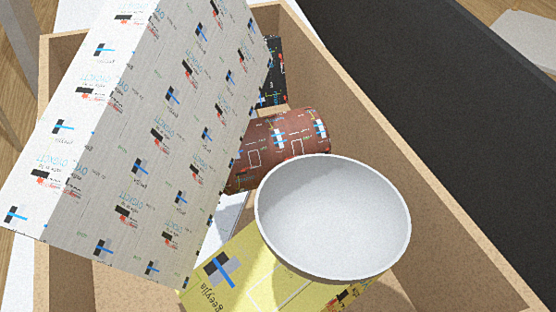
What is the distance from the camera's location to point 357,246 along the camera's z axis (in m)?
0.445

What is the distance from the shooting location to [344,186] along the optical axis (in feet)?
1.557

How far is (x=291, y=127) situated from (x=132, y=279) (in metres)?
0.282

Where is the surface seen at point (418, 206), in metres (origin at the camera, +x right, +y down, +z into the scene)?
(0.154, 0.056, 0.474)

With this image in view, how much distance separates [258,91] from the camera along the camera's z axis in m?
0.485

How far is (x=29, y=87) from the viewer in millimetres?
2238

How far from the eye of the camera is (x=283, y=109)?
0.794m

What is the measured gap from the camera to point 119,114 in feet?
0.957

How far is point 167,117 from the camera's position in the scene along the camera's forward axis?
0.341 metres

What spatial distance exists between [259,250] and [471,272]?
220 millimetres

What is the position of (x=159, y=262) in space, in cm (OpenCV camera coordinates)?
(-10.4, 9.3, 36.0)

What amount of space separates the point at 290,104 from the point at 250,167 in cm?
32.6

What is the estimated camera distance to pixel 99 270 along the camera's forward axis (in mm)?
536

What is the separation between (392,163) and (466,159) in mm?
471
